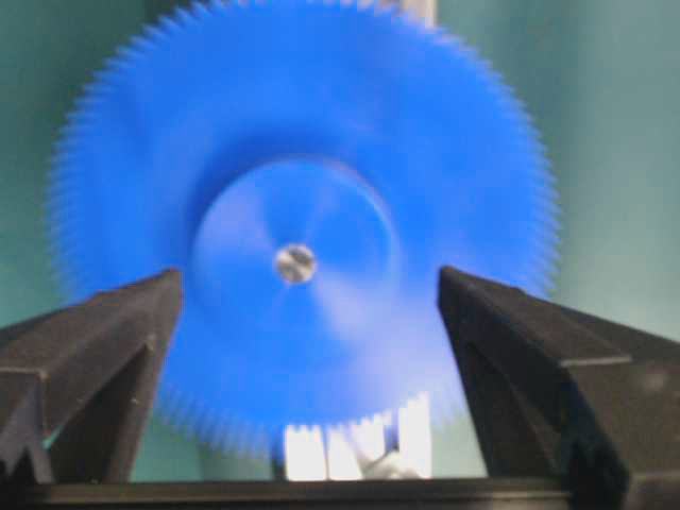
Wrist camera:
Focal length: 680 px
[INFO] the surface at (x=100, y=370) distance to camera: 4.8 in
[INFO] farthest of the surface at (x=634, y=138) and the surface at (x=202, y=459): The surface at (x=202, y=459)
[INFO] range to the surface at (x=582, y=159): 10.6 in
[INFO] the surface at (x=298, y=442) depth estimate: 11.8 in
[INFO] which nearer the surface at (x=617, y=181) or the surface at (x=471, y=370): The surface at (x=471, y=370)
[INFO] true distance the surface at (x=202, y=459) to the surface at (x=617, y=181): 8.8 in
